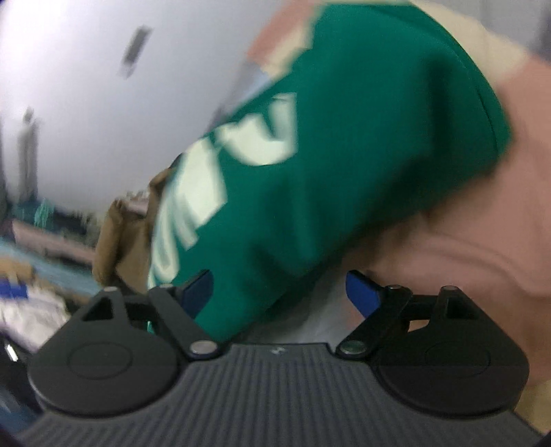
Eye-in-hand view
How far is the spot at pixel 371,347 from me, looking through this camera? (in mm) It's 55 millimetres away.
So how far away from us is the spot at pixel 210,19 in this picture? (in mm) The depth is 1177 millimetres.
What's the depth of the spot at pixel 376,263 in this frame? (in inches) The camera is 6.0 inches from the spot at pixel 376,263.
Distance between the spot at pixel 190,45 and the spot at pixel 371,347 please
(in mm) My estimate is 1718 millimetres.
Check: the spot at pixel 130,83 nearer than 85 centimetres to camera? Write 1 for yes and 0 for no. 0
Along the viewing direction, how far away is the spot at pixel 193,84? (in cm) It's 146.7 centimetres away.
